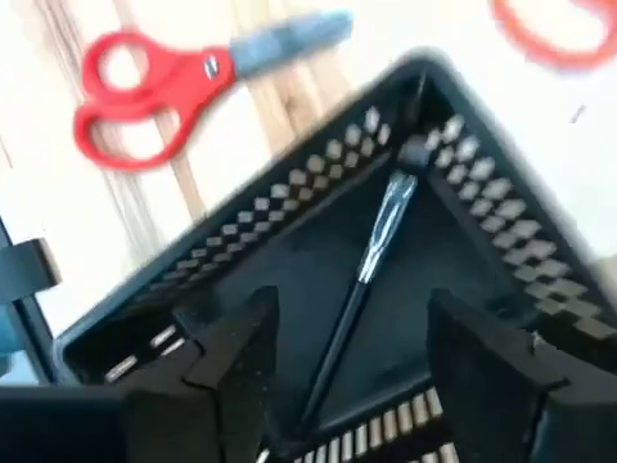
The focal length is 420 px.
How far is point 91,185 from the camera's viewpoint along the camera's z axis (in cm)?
18.8

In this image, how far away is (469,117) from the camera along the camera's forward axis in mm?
101

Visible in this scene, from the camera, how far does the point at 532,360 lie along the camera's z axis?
0.218 feet

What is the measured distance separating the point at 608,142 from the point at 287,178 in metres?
0.113

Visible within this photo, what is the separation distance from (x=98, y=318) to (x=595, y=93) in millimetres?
184

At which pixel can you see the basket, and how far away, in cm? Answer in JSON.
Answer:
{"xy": [503, 263], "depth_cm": 15.3}

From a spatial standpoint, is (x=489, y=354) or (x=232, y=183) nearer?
(x=489, y=354)

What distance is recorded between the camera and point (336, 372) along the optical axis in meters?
0.177

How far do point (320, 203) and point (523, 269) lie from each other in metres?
0.076

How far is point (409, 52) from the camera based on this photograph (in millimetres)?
151

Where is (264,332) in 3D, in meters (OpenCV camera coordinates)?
(-0.009, 0.021, 0.087)

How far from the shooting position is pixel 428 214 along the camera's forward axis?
15.8 centimetres

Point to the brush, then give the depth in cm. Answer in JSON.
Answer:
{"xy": [368, 263], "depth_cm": 16.4}

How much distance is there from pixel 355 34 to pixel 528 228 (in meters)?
0.093

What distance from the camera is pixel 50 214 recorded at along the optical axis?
0.196 meters

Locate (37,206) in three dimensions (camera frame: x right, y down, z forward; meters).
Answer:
(-0.128, -0.012, 0.197)

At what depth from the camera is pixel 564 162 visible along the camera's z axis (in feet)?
0.479

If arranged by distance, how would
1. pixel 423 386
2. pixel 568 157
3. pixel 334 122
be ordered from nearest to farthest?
pixel 334 122 → pixel 568 157 → pixel 423 386

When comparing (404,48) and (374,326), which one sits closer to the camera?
(404,48)
